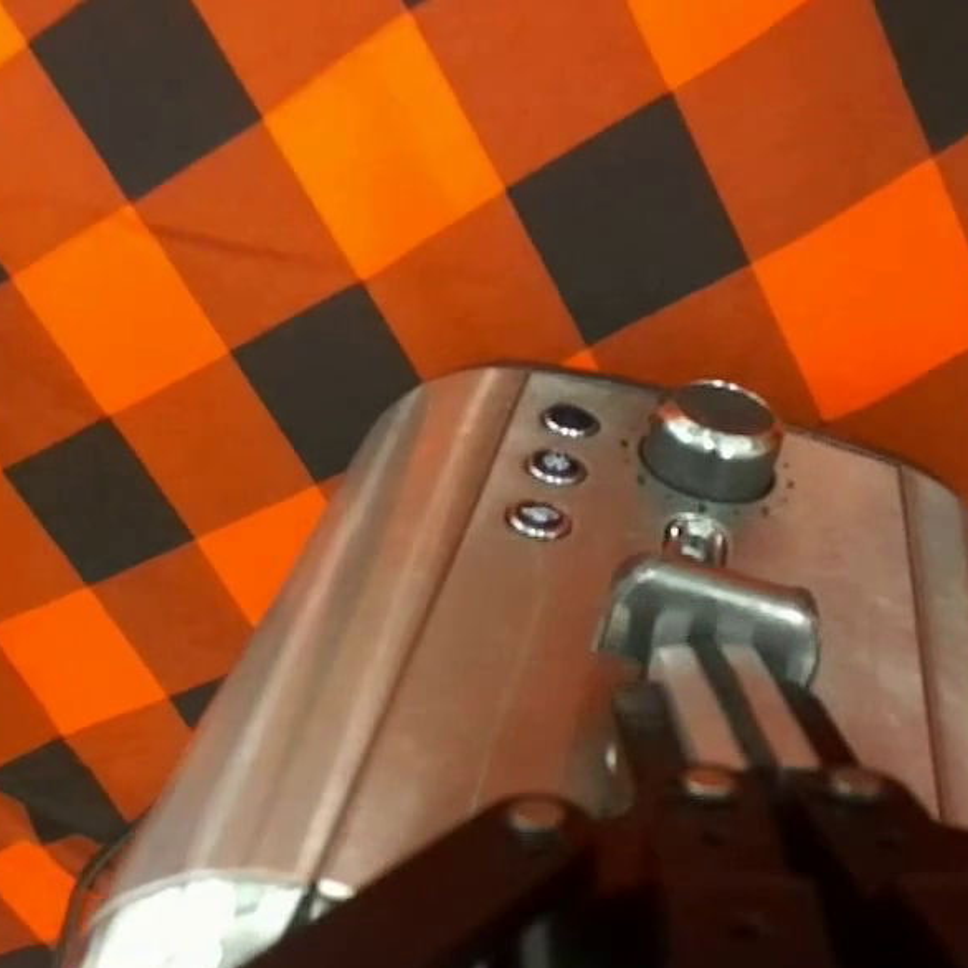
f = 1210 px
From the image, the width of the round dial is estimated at 2.5 cm.
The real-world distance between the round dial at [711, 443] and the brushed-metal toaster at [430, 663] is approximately 7.4 cm.
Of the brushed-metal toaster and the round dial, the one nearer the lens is the brushed-metal toaster.
